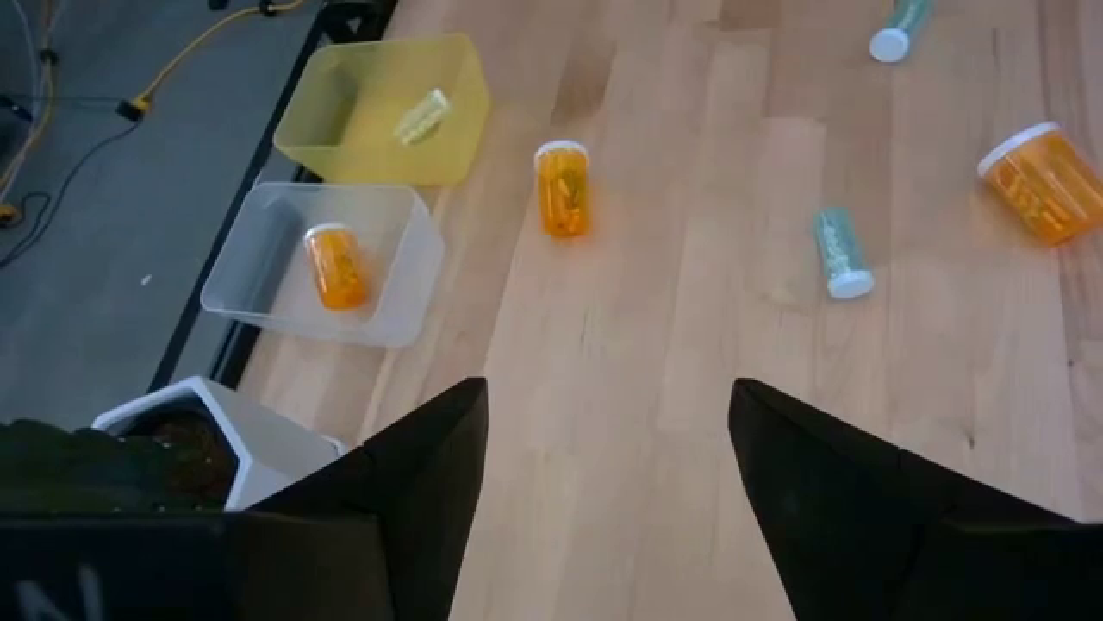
With 12 o'clock as straight ahead, which is closer to the direction of the yellow bin located at (385, 118) for a viewer at the camera looking where it looks: 3 o'clock or 9 o'clock?
Answer: 9 o'clock
Is it false that the small teal cylindrical bottle located at (848, 273) sits left of the photo's centre?
Answer: yes
If this picture were rotated 90 degrees counterclockwise, which of the small teal cylindrical bottle located at (848, 273) or the orange pill bottle located at (560, 161) would be further left?
Answer: the orange pill bottle
From the camera's spot, on which side of the small teal cylindrical bottle located at (848, 273) should I tell someone to look for the orange pill bottle located at (560, 161), right or left?
Answer: left
Suppose the arm on whichever side of the frame is closer handles the yellow bin located at (385, 118). Is that the left-side arm?
Answer: yes
